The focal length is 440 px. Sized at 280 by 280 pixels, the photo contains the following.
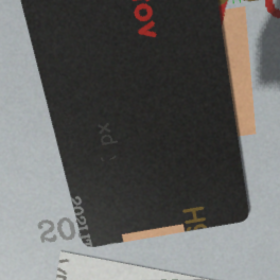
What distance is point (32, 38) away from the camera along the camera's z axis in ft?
0.418

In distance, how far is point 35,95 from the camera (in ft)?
0.433

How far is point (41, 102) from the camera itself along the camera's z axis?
0.132 metres

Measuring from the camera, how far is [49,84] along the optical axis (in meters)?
0.130

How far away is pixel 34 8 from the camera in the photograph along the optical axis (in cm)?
12.6

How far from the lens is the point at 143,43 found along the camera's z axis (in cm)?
12.6

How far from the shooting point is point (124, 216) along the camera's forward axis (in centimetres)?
13.8

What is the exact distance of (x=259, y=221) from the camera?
136 mm

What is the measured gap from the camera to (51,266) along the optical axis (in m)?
0.144
